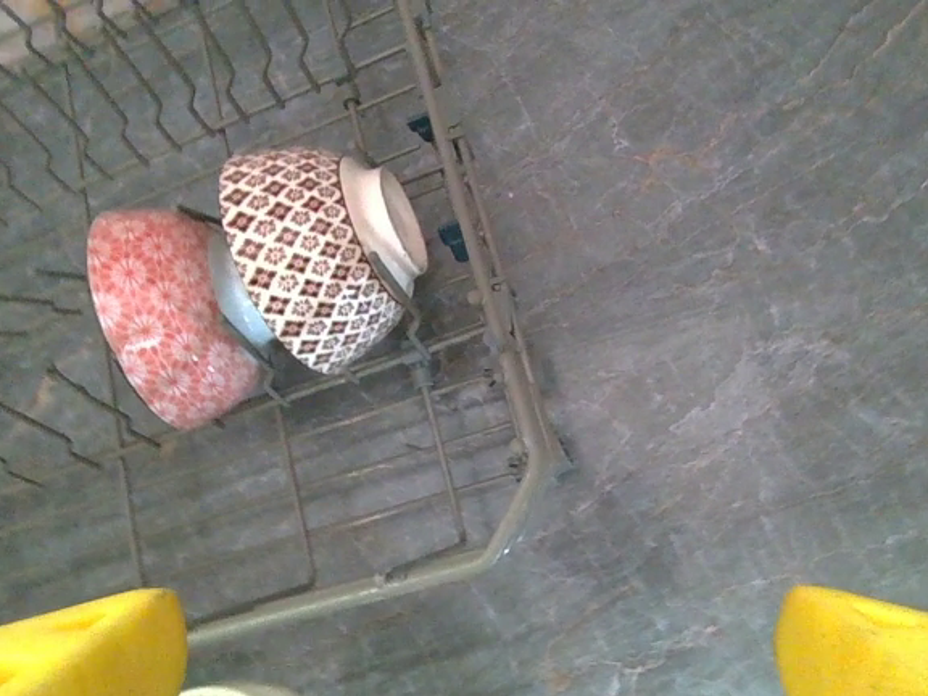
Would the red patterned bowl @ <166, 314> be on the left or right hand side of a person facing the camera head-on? Right
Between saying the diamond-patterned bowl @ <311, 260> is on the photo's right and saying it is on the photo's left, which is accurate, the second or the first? The second
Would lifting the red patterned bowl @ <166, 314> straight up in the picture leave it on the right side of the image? No
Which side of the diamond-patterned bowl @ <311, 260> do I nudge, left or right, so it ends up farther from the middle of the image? Right
